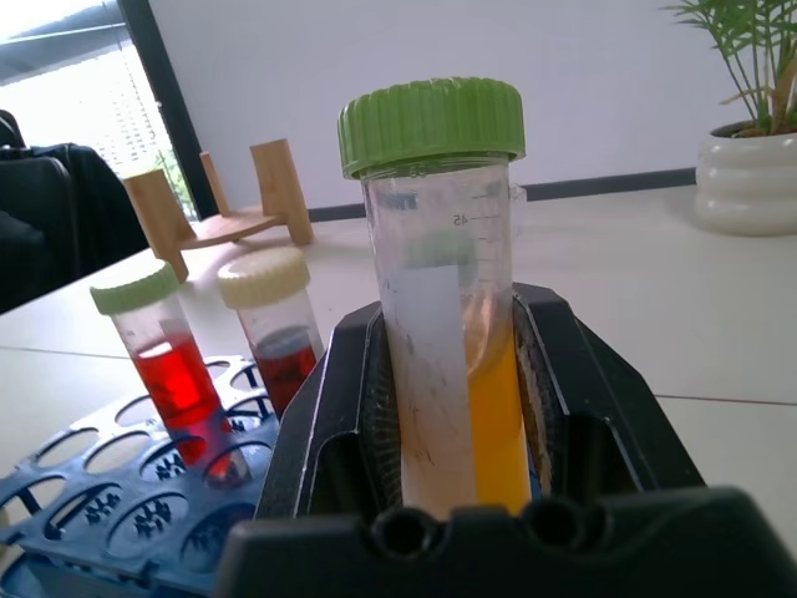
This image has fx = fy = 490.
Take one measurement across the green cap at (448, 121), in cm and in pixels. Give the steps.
Actual size ≈ 3.0 cm
Edge pixels: (339, 135), (521, 113)
Apparent size = √((521 - 339)² + (135 - 113)²) = 183 px
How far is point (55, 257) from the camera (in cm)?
90.8
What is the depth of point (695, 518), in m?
0.05
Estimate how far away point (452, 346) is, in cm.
8.0
